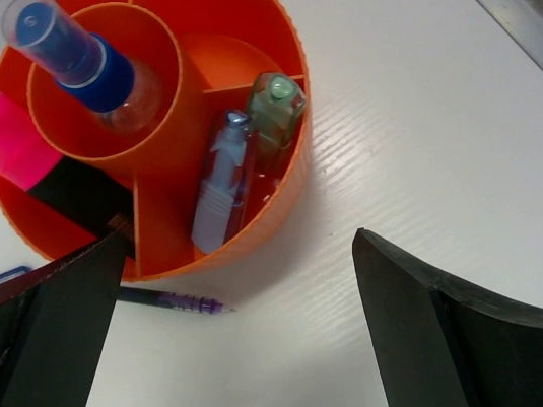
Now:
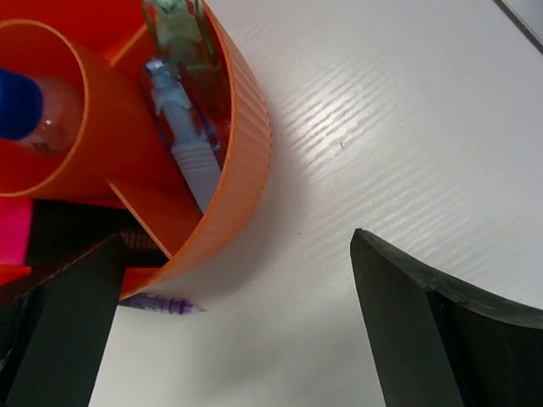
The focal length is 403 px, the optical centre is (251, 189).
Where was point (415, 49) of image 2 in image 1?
[435, 71]
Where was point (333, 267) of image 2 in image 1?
hidden
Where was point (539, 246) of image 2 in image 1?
out of view
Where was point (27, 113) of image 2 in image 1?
[119, 91]
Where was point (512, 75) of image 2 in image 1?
[521, 97]
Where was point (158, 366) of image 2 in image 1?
[183, 367]
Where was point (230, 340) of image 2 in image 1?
[258, 340]
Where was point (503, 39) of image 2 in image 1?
[513, 66]
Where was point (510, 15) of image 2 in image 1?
[517, 46]
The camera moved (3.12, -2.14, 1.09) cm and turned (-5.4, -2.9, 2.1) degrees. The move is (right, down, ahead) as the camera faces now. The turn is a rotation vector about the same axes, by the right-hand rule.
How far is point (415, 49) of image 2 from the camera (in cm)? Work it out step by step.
Match in image 1: (435, 71)
Lens distortion: small
Corrected for the turn = (435, 71) rotated by (5.4, 2.9, -2.1) degrees = (462, 17)
Parallax in x = 462 - 415 = 47 px
Pixels from centre = 462 - 251 = 211 px
Depth = (focal length * move right - pixels from centre * move ahead) / parallax = (403 * 3.12 - 211 * 1.09) / 47 = (1257.36 - 229.99) / 47 = 1027.37 / 47 = 21.9 cm
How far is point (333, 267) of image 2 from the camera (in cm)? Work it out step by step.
Match in image 1: hidden, so can't triangulate
Estimated depth: about 22.0 cm
